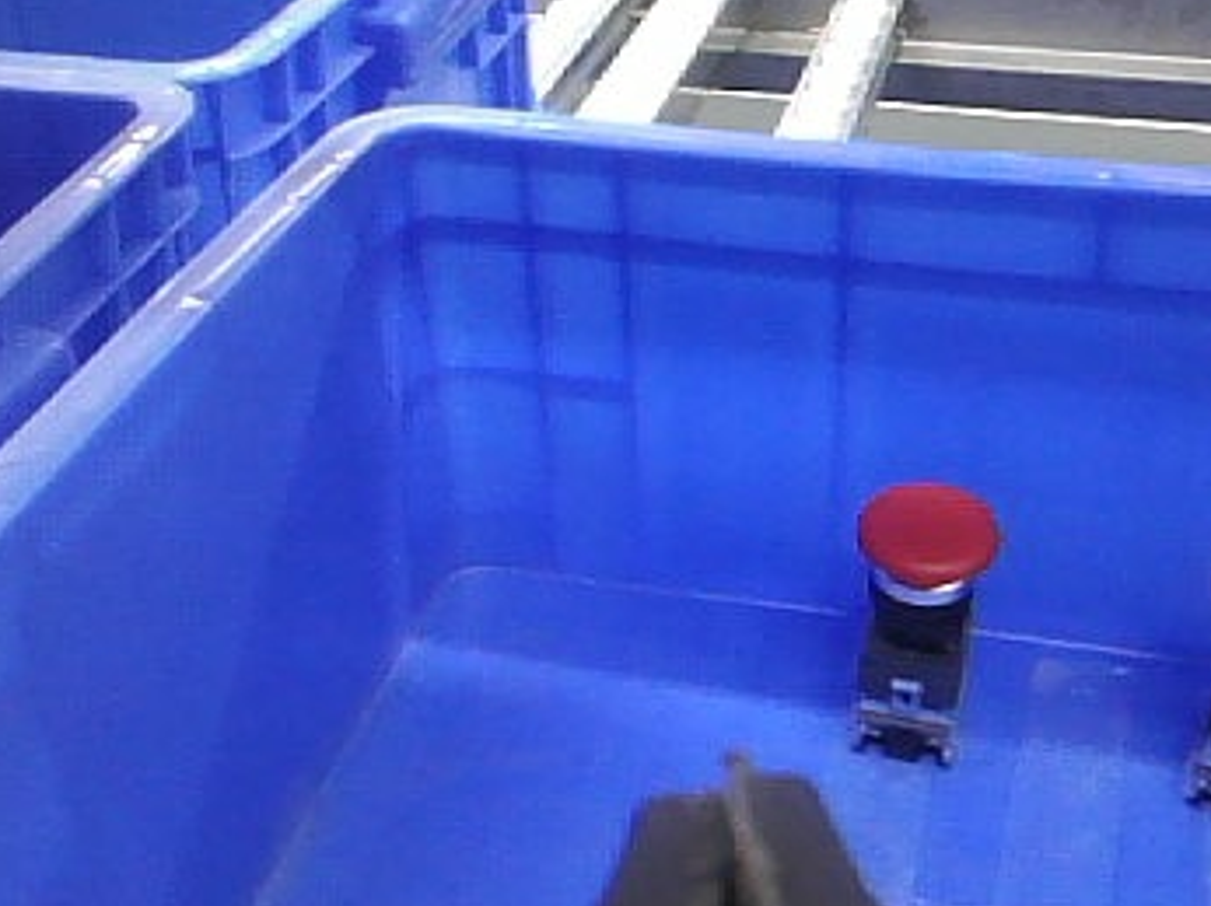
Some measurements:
**With x increasing to the right across the image, is the x-coordinate of the red button located at (929,540) less than that of the roller conveyor?**
yes

**Which direction should the red button located at (929,540) be pushed, away from the camera or toward the camera, so it ends up the same distance from the lens as the roller conveyor?**
away from the camera

**To grab the red button located at (929,540) from the side while staying clear of the roller conveyor, approach from its right or left side, camera's view?**
left

**If the camera moved only as far as the roller conveyor is away, would it still fall short of the red button located at (929,540)?**
no

